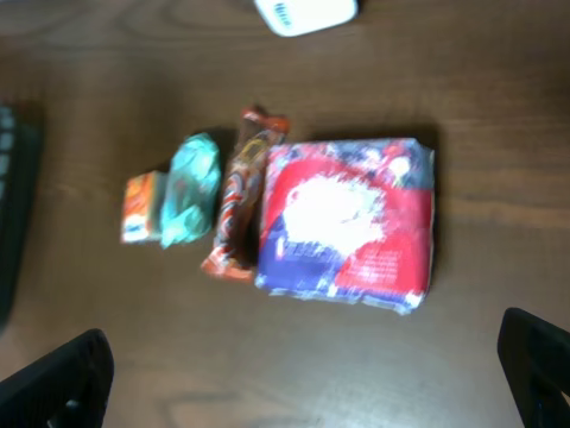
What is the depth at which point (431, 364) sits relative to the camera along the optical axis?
29.7cm

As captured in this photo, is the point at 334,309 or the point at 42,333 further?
the point at 42,333

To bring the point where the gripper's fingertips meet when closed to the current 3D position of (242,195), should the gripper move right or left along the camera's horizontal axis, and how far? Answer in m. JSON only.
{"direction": "left", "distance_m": 0.041}

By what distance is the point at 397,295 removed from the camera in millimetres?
265

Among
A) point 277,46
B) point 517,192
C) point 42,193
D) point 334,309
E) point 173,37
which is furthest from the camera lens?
point 42,193

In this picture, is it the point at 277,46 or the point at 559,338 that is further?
the point at 277,46

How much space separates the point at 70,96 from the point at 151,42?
6.35 inches

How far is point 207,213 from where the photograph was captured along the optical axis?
39.6cm

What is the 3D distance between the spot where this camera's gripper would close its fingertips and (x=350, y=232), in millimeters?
190

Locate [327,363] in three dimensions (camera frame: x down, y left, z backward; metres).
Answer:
(0.130, -0.037, -0.335)

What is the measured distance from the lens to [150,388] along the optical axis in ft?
1.38

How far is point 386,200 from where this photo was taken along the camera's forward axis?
0.27 meters

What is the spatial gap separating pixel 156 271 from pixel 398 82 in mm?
323

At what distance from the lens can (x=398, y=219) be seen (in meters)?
0.27

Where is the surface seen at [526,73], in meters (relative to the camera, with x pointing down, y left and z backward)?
(-0.110, -0.189, -0.294)

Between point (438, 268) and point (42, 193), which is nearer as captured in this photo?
point (438, 268)

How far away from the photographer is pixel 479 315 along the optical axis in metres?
0.29

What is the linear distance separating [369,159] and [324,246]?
72mm

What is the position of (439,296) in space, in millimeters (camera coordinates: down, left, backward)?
(65, -122, -301)

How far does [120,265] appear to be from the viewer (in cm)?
46.7

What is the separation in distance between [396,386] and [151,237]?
0.28 meters

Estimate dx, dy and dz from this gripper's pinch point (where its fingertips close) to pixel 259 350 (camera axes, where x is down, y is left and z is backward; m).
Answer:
(0.095, 0.026, -0.272)

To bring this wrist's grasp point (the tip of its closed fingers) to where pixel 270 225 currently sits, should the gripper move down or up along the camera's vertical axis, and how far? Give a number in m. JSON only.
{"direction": "up", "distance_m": 0.025}

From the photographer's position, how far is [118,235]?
0.48m

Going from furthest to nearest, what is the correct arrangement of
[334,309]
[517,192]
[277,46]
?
[277,46] > [334,309] > [517,192]

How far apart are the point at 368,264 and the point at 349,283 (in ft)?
0.07

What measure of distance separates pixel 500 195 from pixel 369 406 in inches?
7.78
